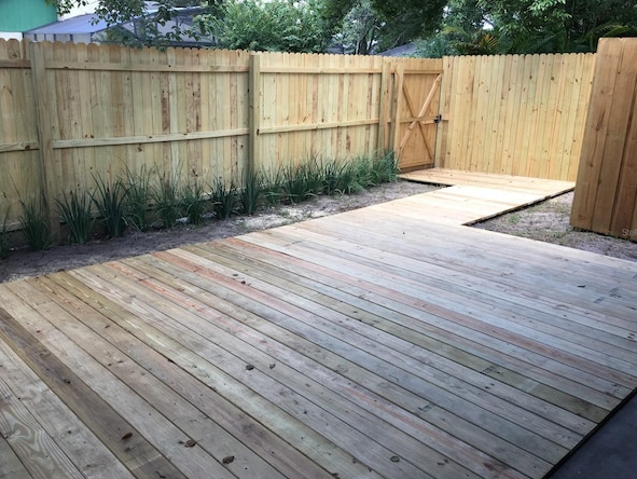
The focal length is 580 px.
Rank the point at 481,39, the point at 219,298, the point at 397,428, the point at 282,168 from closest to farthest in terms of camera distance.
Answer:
the point at 397,428, the point at 219,298, the point at 282,168, the point at 481,39

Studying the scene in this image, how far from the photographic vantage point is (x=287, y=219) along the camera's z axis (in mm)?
6126

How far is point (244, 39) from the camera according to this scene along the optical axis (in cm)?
1315

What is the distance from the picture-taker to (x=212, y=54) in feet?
19.5

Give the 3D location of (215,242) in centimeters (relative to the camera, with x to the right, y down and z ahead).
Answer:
(-90, 2, 502)

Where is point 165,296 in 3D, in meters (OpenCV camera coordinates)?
(-0.99, 0.36, 3.71)

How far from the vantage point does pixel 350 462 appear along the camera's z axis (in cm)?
212

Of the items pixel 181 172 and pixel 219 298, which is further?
pixel 181 172

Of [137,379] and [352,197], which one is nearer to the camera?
[137,379]

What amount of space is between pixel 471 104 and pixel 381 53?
11630 mm

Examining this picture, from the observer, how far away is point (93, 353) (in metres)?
2.91

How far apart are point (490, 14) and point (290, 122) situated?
8297 millimetres

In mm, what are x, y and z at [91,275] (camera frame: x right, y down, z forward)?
(-1616, 256, 4088)

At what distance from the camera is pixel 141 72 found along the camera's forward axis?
5392 mm

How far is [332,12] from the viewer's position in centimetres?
1617

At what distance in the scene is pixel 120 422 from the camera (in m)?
2.34

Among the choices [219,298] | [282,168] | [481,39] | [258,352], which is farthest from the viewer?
[481,39]

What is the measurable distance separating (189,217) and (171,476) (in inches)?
159

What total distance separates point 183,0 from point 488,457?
5.24 meters

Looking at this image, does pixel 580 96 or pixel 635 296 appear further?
pixel 580 96

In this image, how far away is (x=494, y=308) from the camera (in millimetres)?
3626

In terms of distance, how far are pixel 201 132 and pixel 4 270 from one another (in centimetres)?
247

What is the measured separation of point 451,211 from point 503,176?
277cm
